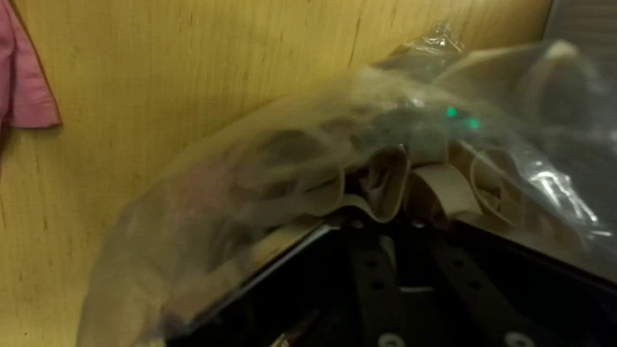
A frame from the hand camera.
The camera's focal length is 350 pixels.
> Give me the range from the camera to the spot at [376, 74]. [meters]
0.216 m
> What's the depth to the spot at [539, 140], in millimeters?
212 mm
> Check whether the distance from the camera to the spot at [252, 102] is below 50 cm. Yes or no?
yes
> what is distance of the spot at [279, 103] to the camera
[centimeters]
23.3 cm
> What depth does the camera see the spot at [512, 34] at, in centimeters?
21.4 cm
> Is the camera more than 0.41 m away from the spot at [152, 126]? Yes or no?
no
